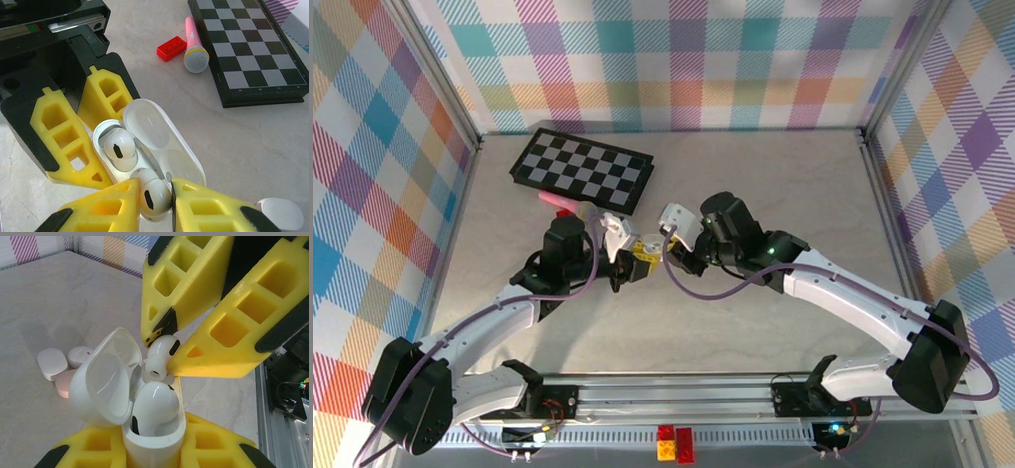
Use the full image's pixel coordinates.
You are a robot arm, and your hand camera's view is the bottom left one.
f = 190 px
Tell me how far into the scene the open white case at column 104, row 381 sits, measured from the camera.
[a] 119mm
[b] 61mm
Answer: b
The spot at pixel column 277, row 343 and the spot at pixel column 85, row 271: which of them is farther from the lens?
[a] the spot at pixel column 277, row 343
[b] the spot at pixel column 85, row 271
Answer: b
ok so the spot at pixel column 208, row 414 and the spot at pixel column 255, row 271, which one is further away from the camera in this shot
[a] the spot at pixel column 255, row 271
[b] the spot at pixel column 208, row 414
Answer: b
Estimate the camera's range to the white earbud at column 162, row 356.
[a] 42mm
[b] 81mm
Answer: b
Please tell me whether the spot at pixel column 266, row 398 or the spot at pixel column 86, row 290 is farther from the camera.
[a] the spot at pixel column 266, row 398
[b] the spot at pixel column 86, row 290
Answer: b
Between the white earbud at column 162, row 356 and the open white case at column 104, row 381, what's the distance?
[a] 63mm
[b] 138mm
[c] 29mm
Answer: c
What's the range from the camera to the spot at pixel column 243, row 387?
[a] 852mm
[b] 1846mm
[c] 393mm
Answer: c
